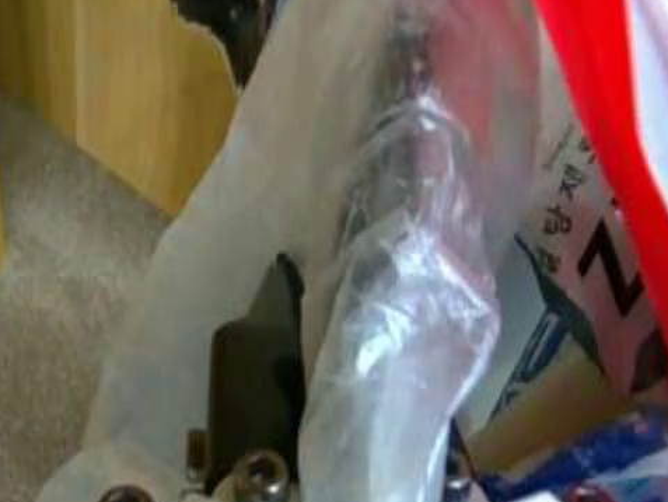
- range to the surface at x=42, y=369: 16.1 inches
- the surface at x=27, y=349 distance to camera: 16.2 inches
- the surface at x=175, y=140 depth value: 17.4 inches
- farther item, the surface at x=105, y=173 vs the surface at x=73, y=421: the surface at x=105, y=173
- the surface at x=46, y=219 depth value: 17.9 inches
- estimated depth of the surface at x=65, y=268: 17.4 inches
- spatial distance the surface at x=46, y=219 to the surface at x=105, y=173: 2.0 inches
